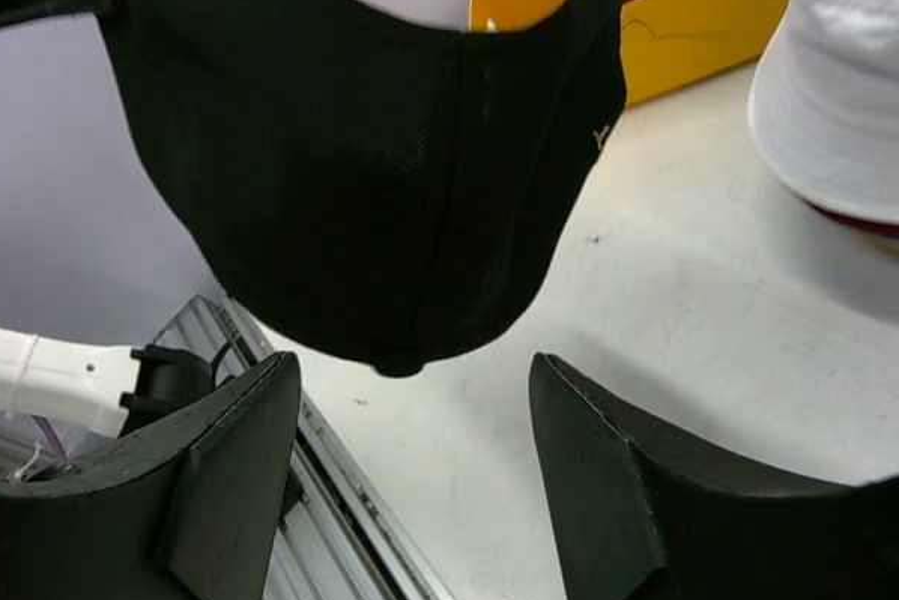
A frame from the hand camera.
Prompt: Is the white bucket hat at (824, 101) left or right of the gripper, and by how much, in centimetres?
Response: The off-center distance of the white bucket hat at (824, 101) from the gripper centerline is 21.9 cm to the right.

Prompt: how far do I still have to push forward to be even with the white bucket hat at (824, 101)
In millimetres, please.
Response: Counting only the direction the gripper points, the white bucket hat at (824, 101) is ahead of the jaw tips by 189 mm.

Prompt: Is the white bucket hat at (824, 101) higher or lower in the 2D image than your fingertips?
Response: In the 2D image, the white bucket hat at (824, 101) appears higher than the fingertips.

